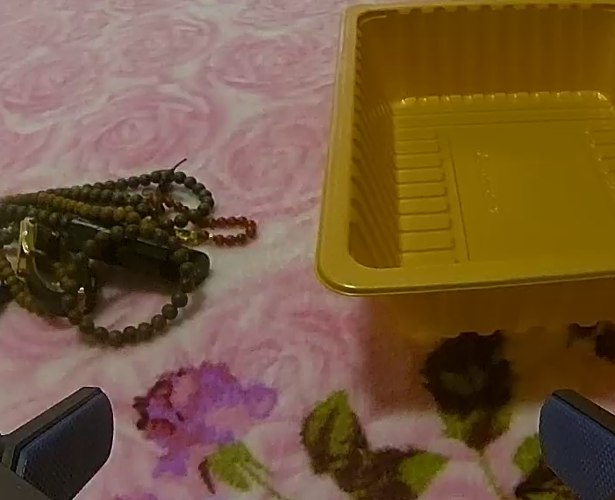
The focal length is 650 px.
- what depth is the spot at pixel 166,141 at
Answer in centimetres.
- 44 centimetres or so.
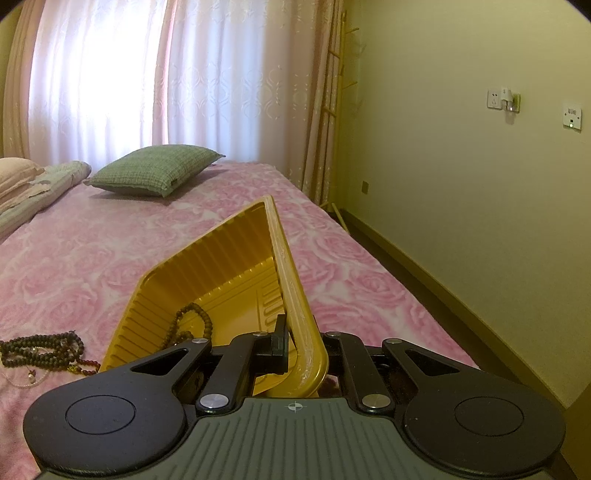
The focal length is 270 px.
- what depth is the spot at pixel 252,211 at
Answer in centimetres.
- 32 centimetres or so.
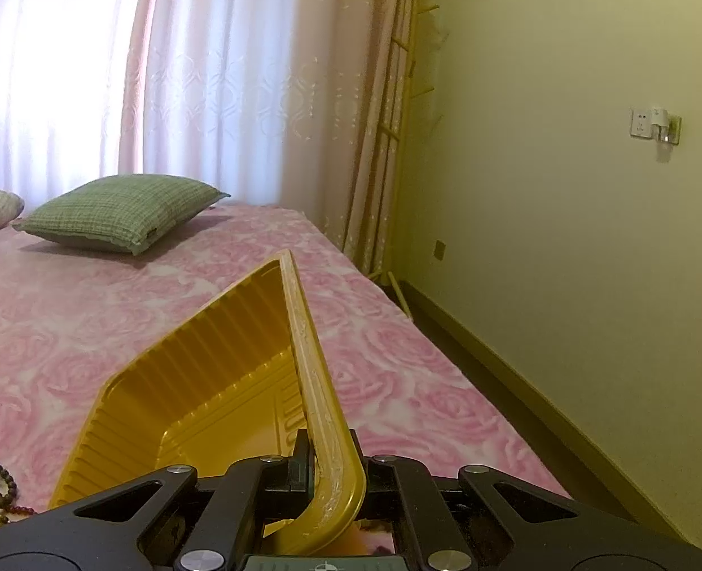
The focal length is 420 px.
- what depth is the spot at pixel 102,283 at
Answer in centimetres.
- 66 centimetres or so.
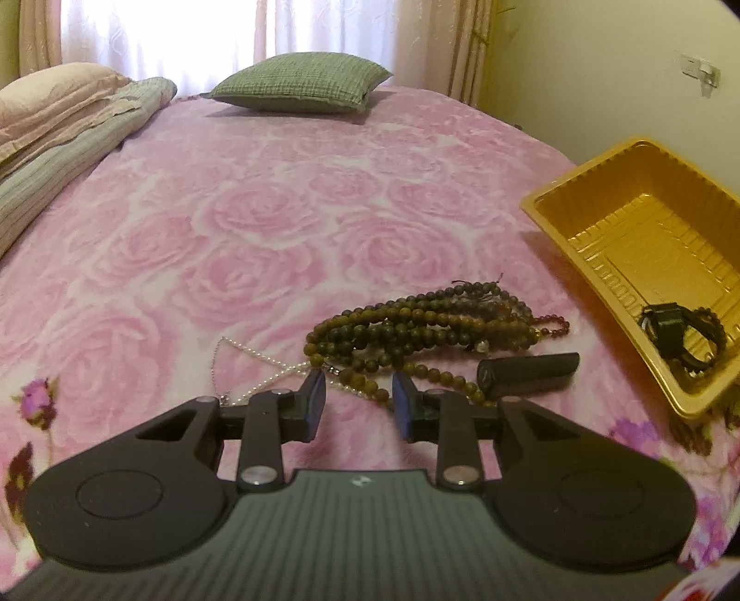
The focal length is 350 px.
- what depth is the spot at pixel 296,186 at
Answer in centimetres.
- 40 centimetres or so.
